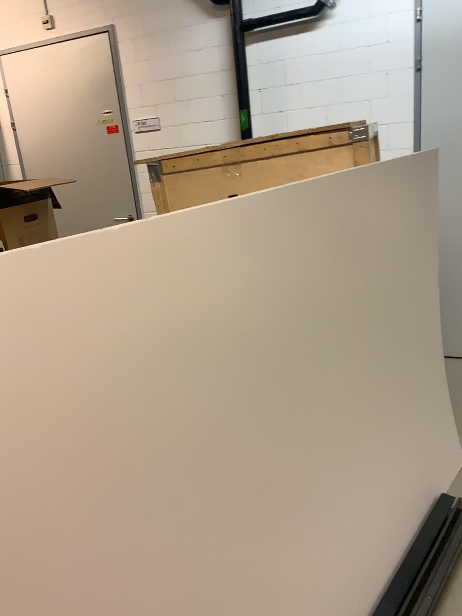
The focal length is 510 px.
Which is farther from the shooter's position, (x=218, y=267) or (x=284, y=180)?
(x=284, y=180)

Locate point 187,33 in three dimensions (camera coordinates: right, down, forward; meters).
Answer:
(-0.28, -1.77, 3.38)

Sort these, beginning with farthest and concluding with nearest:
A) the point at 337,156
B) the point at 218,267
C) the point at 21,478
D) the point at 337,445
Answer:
the point at 337,156
the point at 337,445
the point at 218,267
the point at 21,478

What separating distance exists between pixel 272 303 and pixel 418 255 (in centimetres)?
94

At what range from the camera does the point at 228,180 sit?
1881mm

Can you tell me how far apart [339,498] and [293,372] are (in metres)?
0.48

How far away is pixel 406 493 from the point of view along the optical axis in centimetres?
193

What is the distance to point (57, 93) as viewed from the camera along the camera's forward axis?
389cm

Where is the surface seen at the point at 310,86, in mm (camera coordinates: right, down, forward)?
(500, -1332, 3166)

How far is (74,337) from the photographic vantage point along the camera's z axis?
0.95 metres

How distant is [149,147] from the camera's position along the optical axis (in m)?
3.74

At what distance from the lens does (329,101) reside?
314 cm

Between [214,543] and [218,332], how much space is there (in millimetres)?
504

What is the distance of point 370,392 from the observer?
1.78 metres

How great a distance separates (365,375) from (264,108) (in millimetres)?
2163

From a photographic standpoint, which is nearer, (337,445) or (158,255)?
(158,255)

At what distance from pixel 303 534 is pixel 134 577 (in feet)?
1.93

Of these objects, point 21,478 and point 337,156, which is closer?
point 21,478

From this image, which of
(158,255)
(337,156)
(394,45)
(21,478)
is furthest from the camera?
(394,45)

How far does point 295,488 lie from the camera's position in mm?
1455

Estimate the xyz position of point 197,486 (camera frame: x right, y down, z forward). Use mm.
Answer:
(-76, 429, 1185)

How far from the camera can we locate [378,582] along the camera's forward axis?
1.68m

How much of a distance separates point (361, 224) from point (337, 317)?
1.06 ft
